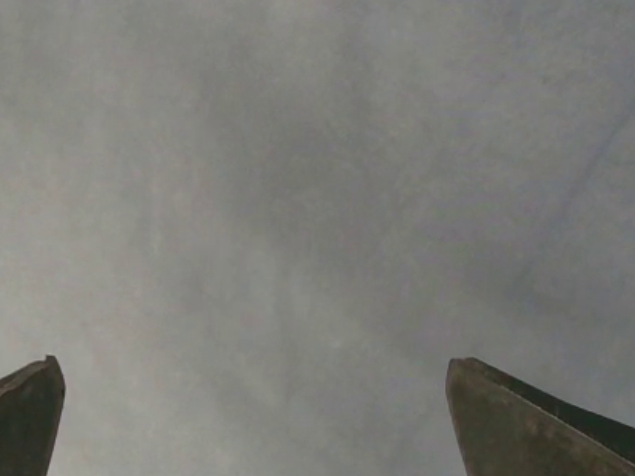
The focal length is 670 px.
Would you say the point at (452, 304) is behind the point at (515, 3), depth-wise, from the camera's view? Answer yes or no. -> yes
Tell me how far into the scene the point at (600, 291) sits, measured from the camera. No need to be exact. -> 166 mm
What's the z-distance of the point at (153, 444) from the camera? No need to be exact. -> 223 mm
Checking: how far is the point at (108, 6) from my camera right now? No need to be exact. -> 185 mm
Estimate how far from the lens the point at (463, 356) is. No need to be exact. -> 182 mm
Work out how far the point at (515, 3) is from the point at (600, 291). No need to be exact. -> 71 mm
